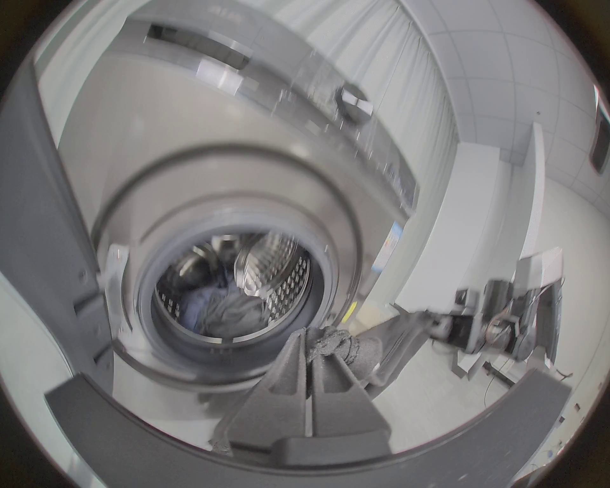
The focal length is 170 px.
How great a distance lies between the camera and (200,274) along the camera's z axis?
45.2 cm

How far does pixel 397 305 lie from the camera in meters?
2.09

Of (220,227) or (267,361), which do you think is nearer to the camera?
(220,227)

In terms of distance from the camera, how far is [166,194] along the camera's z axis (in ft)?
0.42

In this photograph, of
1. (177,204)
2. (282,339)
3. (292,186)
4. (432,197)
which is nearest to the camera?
(177,204)

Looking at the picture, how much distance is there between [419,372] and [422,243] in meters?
1.55

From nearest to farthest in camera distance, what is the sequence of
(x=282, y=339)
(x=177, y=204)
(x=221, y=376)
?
(x=177, y=204) → (x=221, y=376) → (x=282, y=339)

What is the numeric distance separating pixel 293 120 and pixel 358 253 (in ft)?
0.81

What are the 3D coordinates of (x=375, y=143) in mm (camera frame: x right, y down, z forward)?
(108, -151, 214)

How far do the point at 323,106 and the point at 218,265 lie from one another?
0.47 m

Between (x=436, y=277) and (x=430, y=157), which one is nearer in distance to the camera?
(x=430, y=157)

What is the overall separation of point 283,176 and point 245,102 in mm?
90

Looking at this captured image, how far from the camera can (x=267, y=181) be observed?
17.8 centimetres

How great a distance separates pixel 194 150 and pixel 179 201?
5.3cm

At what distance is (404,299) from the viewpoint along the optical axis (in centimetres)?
203.8

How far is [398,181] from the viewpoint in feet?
0.90

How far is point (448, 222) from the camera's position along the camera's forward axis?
1.79 metres

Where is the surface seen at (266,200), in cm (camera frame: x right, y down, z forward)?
(-4.3, -5.0, 18.7)

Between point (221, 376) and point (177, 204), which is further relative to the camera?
point (221, 376)

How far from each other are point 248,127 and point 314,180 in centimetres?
10.1

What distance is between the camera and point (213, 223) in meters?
0.16

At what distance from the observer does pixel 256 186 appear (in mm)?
174

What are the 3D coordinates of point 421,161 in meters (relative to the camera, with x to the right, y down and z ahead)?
(1.072, -0.748, 1.210)
